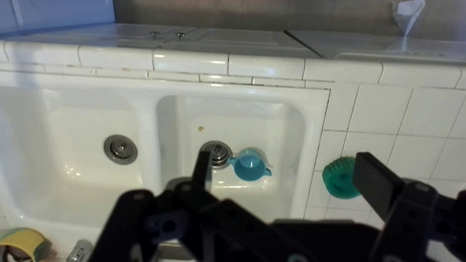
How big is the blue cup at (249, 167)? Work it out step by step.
True size: about 10.4 cm
Edges: (240, 152), (256, 179)
Size in the image = sqrt((256 - 240)^2 + (179 - 152)^2) = 31 px
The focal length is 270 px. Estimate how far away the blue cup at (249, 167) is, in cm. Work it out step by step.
Depth = focal length * true size / size in the image = 270 * 10.4 / 31 = 90.6 cm
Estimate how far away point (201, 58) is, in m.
0.55
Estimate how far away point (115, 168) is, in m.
0.92
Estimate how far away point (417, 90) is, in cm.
55.3
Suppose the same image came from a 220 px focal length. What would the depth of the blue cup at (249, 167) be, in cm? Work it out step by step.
Depth = focal length * true size / size in the image = 220 * 10.4 / 31 = 73.8 cm
